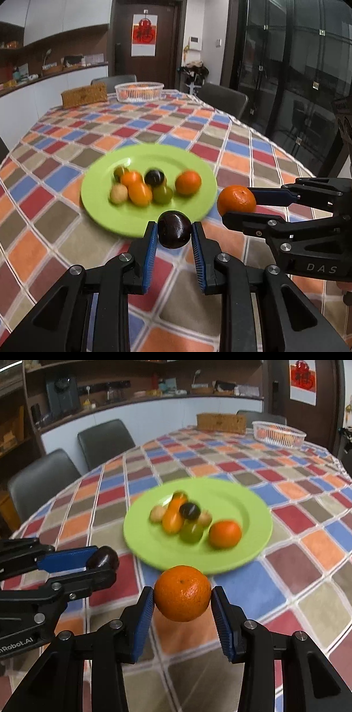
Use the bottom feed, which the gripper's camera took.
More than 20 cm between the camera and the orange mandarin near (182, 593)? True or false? False
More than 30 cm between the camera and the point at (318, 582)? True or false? False
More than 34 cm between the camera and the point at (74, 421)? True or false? True
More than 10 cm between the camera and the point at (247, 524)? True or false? True
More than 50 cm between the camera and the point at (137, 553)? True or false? False
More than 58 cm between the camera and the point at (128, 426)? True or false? True
